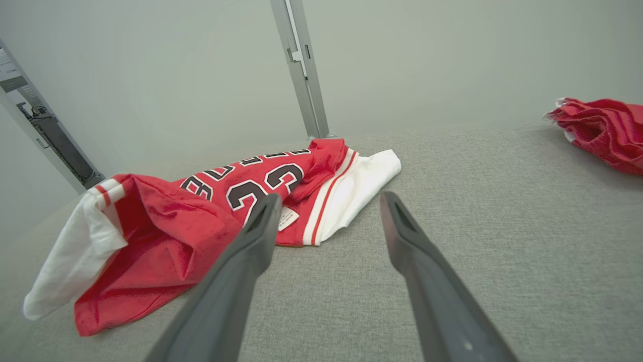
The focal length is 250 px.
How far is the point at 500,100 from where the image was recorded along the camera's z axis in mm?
659

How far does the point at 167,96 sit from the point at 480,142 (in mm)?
909

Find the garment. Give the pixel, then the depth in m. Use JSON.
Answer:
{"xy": [215, 211], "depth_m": 0.215}

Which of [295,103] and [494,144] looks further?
[295,103]

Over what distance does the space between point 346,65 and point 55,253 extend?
67.8cm

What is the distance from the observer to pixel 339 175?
30.5 cm

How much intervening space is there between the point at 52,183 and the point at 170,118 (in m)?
0.42

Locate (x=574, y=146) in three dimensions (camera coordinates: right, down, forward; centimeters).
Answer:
(29.8, -3.9, 28.0)

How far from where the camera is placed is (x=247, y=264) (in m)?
0.07

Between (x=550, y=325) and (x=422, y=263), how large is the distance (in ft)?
0.49

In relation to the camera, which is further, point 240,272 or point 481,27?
point 481,27

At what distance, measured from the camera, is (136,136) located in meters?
0.93

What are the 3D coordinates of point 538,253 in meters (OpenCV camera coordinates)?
(0.167, 0.056, 0.185)

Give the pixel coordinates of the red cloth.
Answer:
(602, 130)

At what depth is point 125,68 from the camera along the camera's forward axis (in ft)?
2.58

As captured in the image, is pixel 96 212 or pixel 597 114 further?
pixel 597 114

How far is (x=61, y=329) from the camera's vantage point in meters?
0.23

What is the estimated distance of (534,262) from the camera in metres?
0.18

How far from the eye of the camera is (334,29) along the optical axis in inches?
25.05
